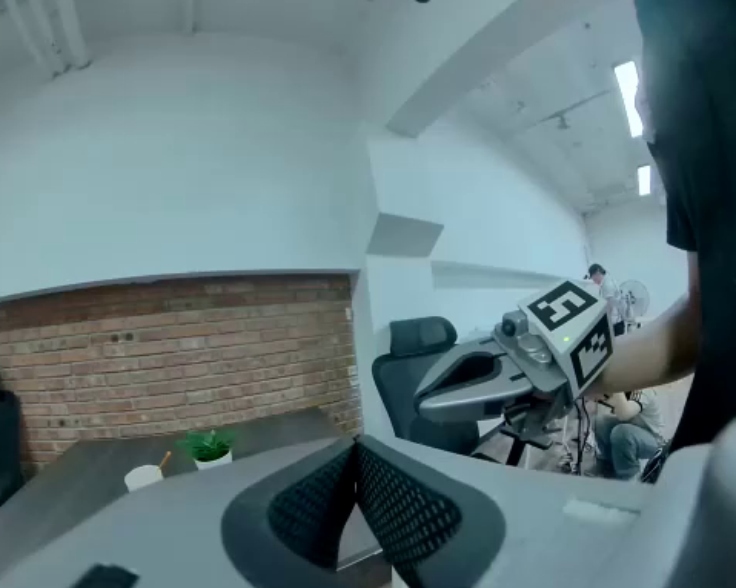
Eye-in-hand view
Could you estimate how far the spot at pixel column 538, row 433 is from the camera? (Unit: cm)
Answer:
Around 19.5 centimeters
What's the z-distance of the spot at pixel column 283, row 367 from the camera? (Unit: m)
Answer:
Around 1.015 meters
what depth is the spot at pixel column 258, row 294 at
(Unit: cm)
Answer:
Around 101.1 centimeters
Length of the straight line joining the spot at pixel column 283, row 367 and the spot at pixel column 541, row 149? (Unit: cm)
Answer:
Around 404.6 centimeters
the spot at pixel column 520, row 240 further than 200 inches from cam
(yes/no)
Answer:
No
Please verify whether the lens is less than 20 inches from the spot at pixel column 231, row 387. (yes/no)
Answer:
No
